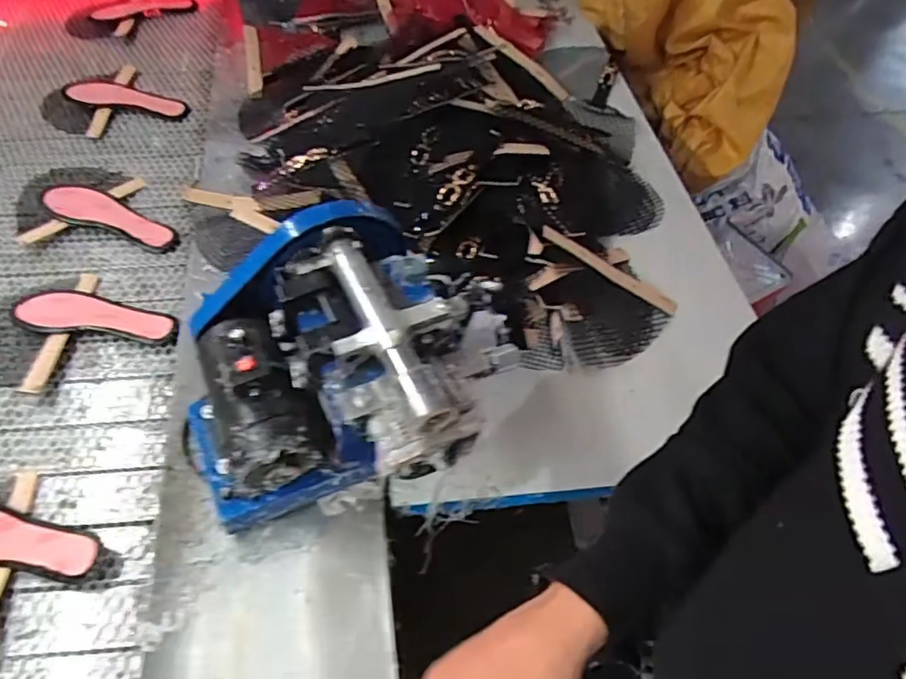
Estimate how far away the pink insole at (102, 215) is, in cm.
94.1
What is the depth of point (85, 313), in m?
0.83
